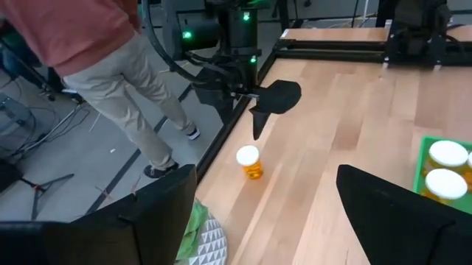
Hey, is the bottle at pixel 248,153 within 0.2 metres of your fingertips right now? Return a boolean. False
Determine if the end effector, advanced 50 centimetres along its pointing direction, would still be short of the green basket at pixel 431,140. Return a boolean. False
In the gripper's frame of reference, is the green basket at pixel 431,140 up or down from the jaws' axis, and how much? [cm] 9.4 centimetres down
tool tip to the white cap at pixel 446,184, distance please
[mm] 372 millimetres
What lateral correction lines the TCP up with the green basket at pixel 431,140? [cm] 32.7 centimetres to the right
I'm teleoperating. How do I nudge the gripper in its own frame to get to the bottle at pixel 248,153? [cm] 0.8 centimetres to the right; 14.0 centimetres down; 33.5 centimetres forward
